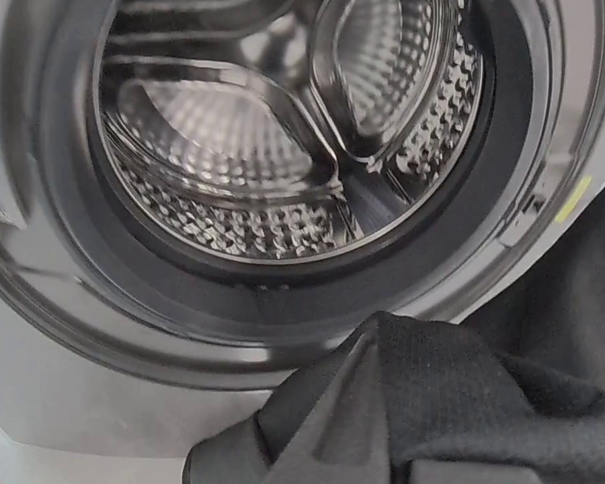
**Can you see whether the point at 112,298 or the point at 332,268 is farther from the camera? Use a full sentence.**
When the point at 112,298 and the point at 332,268 are compared by camera distance, the farther is the point at 332,268.

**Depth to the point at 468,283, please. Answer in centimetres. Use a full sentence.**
The distance between the lens and the point at 468,283 is 31.8 cm.

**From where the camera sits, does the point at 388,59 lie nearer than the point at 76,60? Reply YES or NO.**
NO

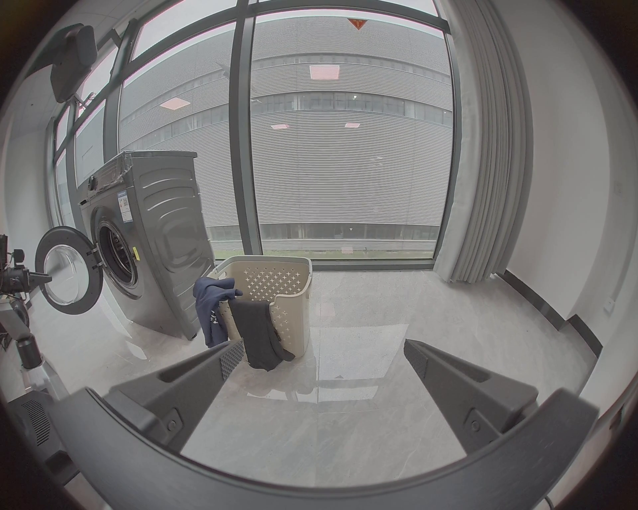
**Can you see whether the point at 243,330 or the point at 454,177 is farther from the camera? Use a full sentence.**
When the point at 243,330 and the point at 454,177 are compared by camera distance, the farther is the point at 454,177.

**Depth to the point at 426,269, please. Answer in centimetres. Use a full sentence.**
The distance between the lens and the point at 426,269 is 126.6 cm.

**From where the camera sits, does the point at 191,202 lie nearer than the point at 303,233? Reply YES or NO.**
YES

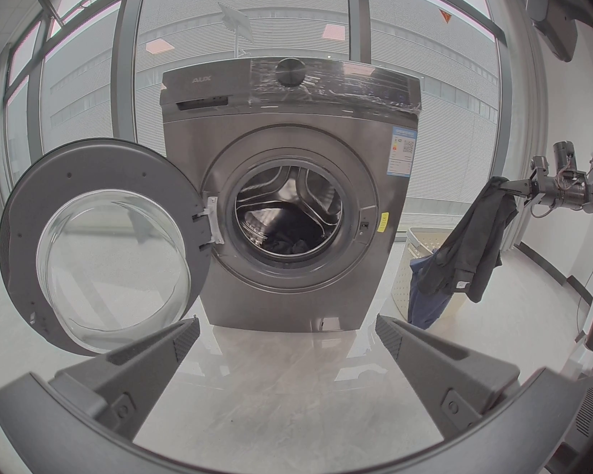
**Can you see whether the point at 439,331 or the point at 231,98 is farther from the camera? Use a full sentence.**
When the point at 439,331 and the point at 231,98 are compared by camera distance, the farther is the point at 439,331.

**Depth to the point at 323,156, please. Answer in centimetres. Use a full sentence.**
The distance between the lens and the point at 323,156 is 38.3 cm.

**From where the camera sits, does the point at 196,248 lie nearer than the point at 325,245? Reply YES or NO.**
YES

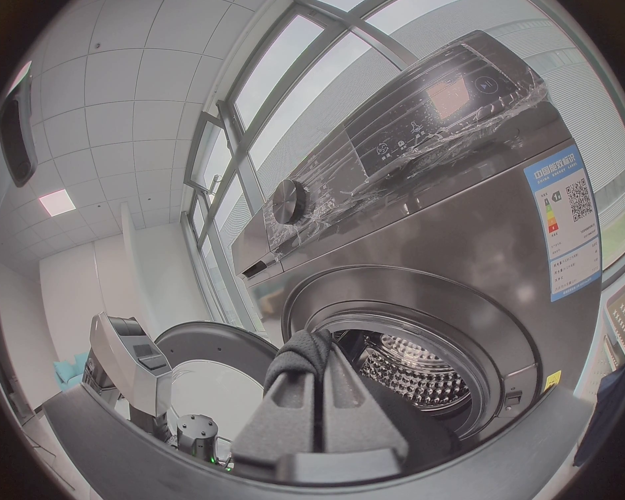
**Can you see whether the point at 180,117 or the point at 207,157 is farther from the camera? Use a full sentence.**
When the point at 180,117 and the point at 207,157 are compared by camera distance, the farther is the point at 207,157.

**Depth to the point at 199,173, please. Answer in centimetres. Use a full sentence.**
The distance between the lens and the point at 199,173 is 234.9 cm.

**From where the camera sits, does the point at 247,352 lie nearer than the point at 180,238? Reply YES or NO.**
YES

